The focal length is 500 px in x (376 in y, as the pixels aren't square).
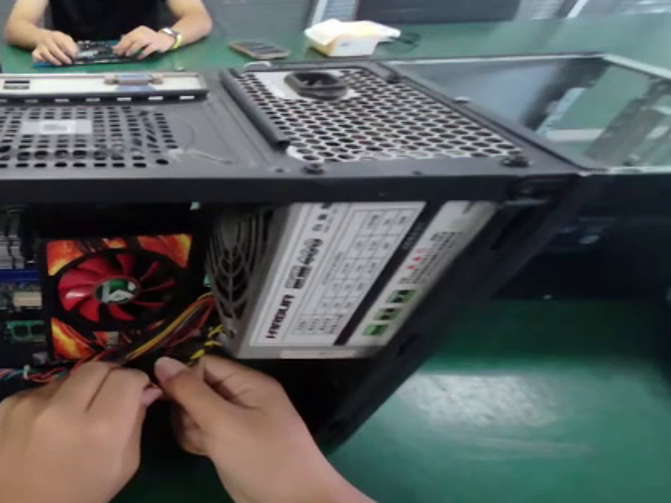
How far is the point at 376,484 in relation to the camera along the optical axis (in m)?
0.364

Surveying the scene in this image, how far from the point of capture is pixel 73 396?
22.6cm

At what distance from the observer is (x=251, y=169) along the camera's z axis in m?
0.184

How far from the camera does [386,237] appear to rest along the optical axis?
224 millimetres

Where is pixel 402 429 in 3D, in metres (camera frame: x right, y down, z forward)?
(0.042, 0.163, 0.410)

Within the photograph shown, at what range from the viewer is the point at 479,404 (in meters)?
0.456

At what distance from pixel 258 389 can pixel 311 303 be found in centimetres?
9.9

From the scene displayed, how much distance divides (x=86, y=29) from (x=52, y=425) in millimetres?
1536

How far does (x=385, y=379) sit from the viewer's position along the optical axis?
1.006 ft

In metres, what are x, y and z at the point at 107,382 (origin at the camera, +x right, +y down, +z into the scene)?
(-0.106, 0.090, 0.242)

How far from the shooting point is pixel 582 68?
0.829 metres

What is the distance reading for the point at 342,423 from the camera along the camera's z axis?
34.4 centimetres

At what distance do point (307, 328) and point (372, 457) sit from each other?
0.180 m

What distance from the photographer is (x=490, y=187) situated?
210 mm

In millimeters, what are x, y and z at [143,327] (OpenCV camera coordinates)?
(-120, 70, 341)
